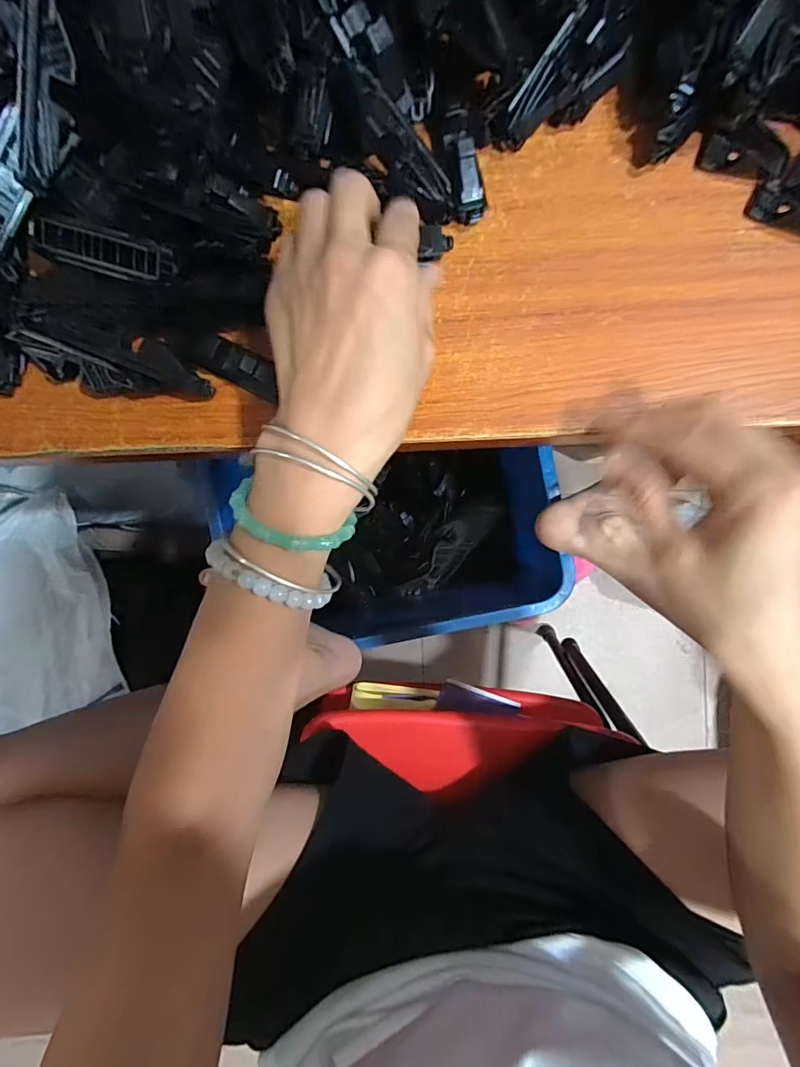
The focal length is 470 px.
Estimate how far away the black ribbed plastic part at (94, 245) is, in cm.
22.3
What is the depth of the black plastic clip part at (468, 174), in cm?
23.8
